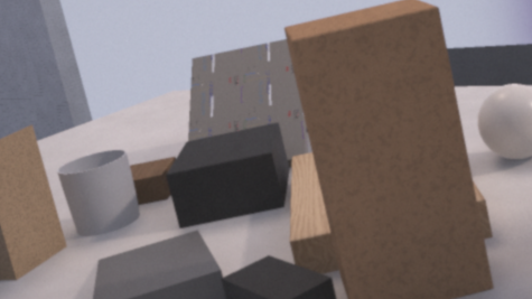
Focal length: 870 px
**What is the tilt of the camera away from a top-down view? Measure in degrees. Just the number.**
75

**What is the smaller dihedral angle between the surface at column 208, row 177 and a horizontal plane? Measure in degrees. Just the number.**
90

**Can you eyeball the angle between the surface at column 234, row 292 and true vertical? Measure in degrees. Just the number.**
0

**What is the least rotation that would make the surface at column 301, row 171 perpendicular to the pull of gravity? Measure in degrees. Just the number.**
0

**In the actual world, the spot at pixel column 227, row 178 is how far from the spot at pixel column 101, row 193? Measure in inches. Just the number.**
4

